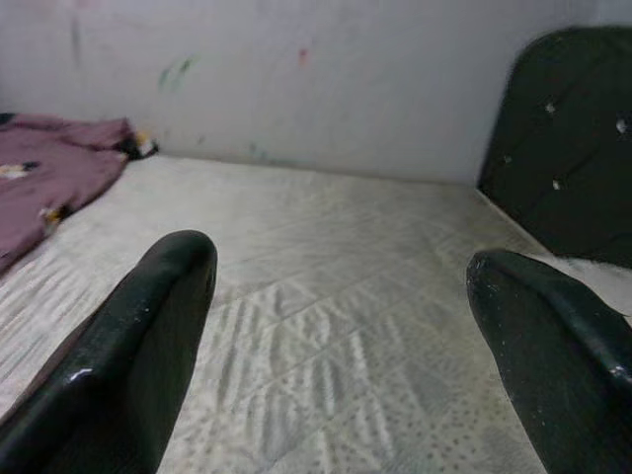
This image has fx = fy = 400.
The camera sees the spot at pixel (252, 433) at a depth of 48.5 centimetres.
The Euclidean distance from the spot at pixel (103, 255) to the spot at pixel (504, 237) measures 96.9 centimetres.
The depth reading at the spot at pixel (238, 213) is 102.1 centimetres.
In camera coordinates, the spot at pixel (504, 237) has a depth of 108.5 centimetres.
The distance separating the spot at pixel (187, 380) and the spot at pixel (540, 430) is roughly 7.2 centimetres.
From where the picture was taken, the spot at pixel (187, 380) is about 8.8 centimetres away.
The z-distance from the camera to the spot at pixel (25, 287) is 67.6 centimetres.
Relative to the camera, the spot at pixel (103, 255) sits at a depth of 78.9 centimetres.
